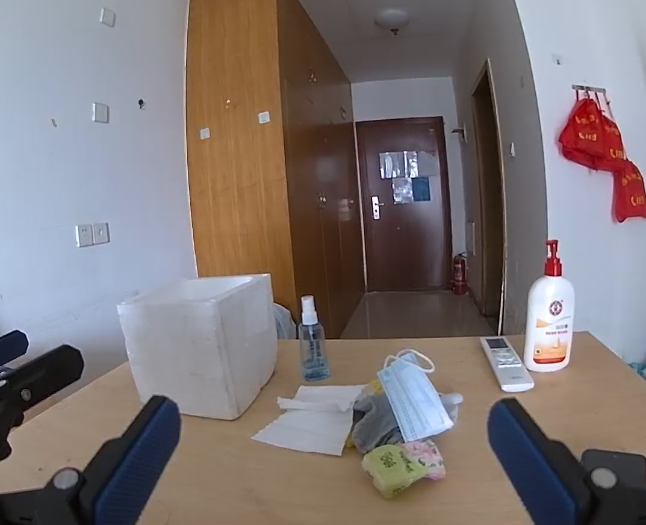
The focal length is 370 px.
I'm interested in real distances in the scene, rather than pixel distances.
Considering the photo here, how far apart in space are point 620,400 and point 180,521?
53.4 cm

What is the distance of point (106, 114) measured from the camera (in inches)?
52.02

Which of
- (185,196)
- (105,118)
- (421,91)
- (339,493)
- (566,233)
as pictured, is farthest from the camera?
(421,91)

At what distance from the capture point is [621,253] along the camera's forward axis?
137.4 cm

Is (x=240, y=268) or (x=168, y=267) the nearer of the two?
(x=168, y=267)

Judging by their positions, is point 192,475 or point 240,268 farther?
point 240,268

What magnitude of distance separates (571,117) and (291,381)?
164.5cm

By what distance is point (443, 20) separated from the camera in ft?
7.925

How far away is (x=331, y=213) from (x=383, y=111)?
1.966 m

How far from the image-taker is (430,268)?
163.76 inches

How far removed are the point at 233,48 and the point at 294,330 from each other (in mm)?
1615

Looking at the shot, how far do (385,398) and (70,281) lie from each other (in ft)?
4.207

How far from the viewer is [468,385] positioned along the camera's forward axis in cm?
47.2

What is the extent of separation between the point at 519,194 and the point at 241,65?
67.25 inches

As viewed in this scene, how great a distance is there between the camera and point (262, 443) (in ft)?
1.261

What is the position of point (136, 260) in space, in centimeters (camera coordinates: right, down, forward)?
(-85.3, -2.3, 154.4)

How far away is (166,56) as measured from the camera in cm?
168.8

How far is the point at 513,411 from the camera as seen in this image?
0.088 m

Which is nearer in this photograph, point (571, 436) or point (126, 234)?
point (571, 436)

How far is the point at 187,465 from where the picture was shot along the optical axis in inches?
13.40

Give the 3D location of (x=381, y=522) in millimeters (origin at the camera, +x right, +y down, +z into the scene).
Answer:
(47, 214, 247)

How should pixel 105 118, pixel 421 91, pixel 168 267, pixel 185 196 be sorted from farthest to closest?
pixel 421 91
pixel 185 196
pixel 168 267
pixel 105 118

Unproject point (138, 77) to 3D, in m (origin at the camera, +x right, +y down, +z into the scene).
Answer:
(-0.908, -0.932, 1.498)
